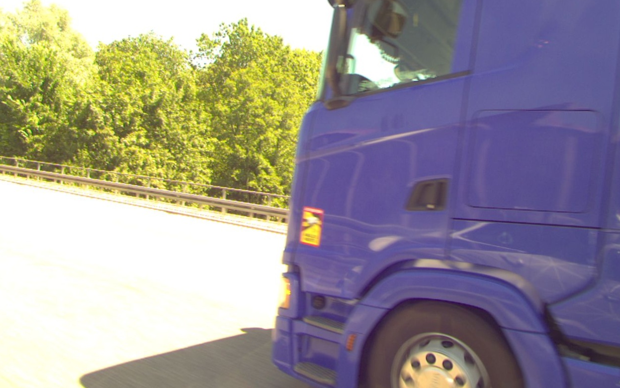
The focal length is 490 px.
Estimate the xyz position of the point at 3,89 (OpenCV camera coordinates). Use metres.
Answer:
(-20.78, -6.87, 35.39)

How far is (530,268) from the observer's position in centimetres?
250

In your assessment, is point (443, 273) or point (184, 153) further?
point (184, 153)

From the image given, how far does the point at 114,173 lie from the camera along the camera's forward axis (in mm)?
28990

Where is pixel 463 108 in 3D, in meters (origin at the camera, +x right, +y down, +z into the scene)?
(0.90, -0.48, 2.81)

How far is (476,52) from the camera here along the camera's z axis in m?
2.74

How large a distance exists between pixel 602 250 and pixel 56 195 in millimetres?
24249

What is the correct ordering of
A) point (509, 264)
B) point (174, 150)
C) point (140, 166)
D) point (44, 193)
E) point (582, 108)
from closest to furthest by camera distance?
point (582, 108)
point (509, 264)
point (44, 193)
point (140, 166)
point (174, 150)

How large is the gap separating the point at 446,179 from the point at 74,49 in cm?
4547

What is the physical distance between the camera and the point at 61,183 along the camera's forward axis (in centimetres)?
2491

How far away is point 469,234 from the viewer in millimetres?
2724

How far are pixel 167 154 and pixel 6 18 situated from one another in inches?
897

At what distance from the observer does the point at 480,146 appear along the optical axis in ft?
8.93

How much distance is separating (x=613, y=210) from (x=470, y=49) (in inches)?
44.4

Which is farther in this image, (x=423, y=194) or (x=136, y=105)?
(x=136, y=105)

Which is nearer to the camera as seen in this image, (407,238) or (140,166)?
(407,238)

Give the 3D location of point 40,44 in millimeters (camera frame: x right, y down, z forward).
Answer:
(-21071, -11313, 40583)

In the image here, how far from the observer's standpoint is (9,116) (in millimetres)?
36528

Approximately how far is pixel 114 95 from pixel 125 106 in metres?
1.95

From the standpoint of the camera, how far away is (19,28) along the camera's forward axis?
45.8m

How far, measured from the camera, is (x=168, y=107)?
111 ft

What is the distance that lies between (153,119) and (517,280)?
107ft

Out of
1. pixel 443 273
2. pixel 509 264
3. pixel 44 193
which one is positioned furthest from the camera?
pixel 44 193
